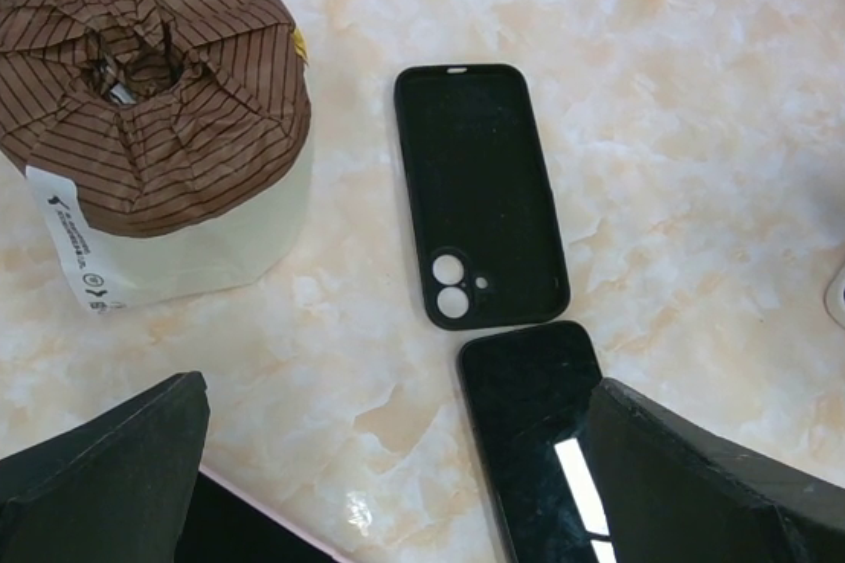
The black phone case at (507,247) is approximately 3 inches in width.
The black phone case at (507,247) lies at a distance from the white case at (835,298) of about 7 inches.
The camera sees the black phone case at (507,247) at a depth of 14 inches.
